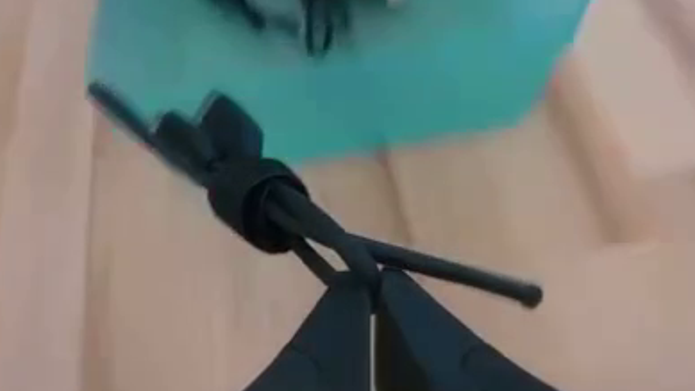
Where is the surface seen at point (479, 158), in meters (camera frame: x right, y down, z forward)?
(0.055, -0.016, 0.249)

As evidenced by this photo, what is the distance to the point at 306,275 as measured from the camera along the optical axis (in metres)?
0.230

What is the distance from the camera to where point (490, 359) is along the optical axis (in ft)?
0.235

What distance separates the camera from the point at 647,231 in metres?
0.226

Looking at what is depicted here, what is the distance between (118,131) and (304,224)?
0.196 meters

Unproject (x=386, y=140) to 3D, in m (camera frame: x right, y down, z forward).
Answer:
(0.016, -0.024, 0.252)

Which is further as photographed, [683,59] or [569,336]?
[683,59]

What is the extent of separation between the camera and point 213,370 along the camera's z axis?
0.214 m

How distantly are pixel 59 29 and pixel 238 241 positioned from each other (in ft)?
0.608

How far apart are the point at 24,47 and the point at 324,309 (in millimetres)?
312

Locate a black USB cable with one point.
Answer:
(251, 188)

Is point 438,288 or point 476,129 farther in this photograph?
point 476,129

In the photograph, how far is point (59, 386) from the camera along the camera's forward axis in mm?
217

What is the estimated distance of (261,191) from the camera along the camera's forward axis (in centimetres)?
12.2

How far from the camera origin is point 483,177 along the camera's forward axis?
0.245 m

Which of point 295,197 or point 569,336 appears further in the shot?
point 569,336

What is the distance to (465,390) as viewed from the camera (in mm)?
64

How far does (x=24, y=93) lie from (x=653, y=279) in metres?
0.308
